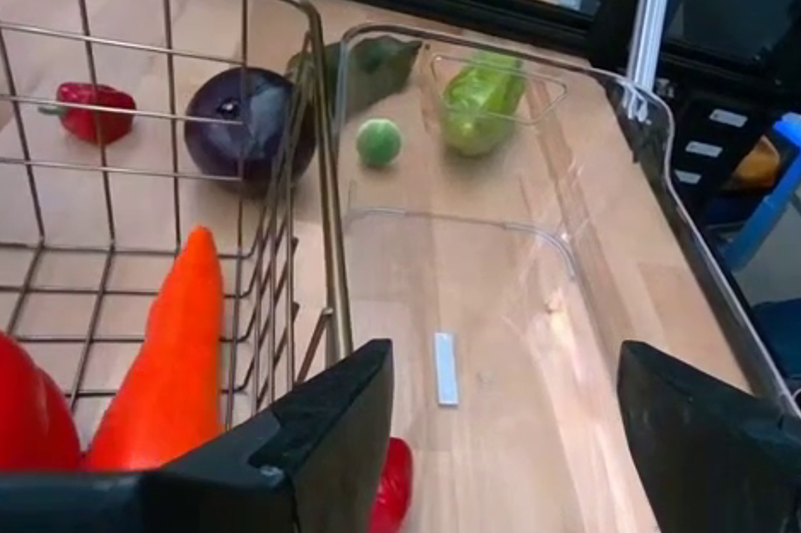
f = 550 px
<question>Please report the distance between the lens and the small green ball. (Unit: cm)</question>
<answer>34.7</answer>
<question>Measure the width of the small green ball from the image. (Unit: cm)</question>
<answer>2.7</answer>
